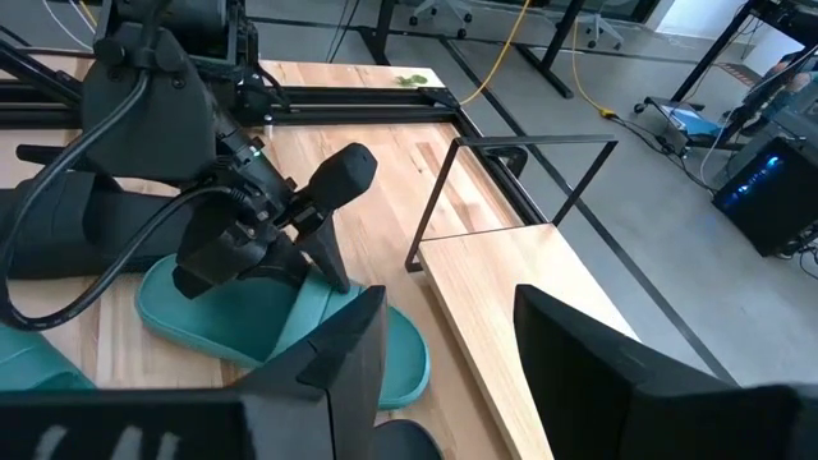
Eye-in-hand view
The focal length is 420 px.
Q1. Gripper needs to face the teal slide at (251, 317). What's the shift across and up/down (inches)? Just the number. Positive means right and down.
A1. -6.1, 5.6

Q2. fingers to the black slide at (86, 217) how far
In inches, please. Just the number.
A2. 15.9

Q3. 14 inches forward along the gripper axis — would that still leave it short of the teal slide at (251, 317)?
A3. No.

